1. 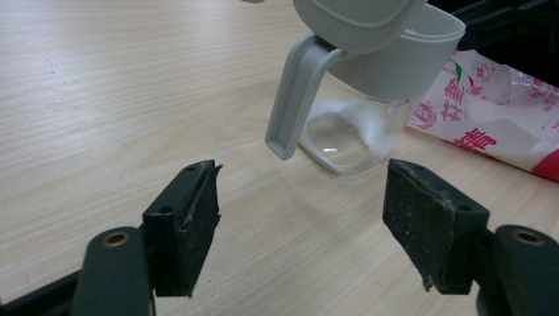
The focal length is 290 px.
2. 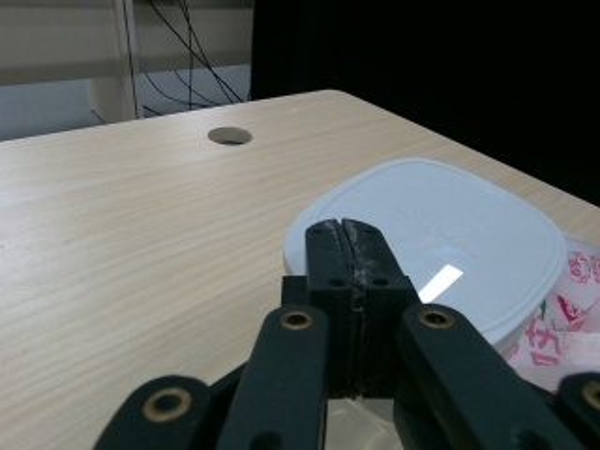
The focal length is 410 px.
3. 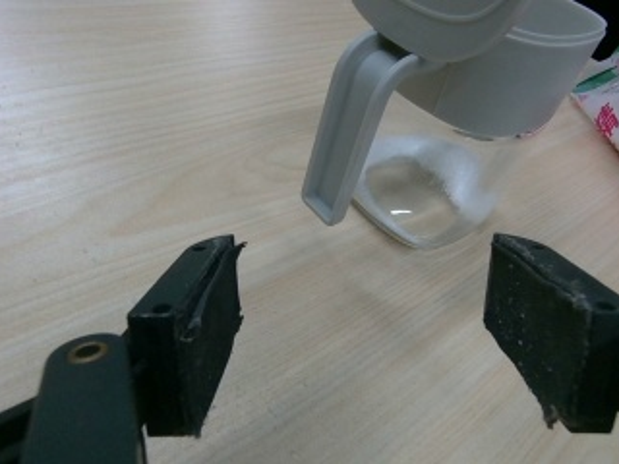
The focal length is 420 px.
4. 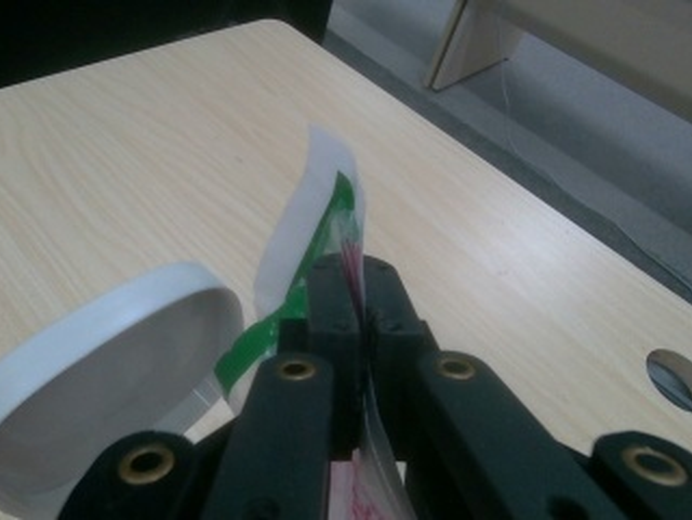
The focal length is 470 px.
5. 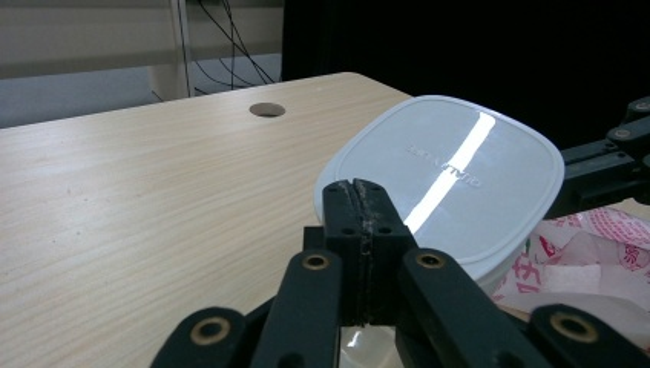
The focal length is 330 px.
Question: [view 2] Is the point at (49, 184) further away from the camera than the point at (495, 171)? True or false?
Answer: False

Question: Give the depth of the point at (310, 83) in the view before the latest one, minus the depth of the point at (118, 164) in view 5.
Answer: 17.6 cm

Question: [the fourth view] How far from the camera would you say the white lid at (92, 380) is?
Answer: 10.8 cm

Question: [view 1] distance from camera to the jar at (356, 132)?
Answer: 25.0 cm

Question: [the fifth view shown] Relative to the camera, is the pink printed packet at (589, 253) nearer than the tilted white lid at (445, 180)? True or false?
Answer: False

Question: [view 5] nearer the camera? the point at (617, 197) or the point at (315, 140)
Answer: The point at (617, 197)

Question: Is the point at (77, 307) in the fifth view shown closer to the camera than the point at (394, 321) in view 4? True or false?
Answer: False

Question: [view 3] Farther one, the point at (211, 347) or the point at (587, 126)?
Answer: The point at (587, 126)

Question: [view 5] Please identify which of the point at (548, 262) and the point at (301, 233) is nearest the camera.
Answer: The point at (548, 262)

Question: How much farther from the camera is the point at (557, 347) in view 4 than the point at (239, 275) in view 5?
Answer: 12.6 cm

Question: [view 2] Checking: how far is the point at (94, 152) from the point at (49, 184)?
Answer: 6.4 cm

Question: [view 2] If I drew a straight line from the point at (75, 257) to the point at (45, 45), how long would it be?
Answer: 136.6 cm

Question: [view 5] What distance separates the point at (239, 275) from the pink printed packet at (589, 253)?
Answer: 21.7 cm

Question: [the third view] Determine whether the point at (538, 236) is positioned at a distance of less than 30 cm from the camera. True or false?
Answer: True

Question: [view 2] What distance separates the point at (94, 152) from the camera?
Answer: 39.1 cm

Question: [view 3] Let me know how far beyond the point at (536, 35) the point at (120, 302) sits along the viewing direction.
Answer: 3.2 cm

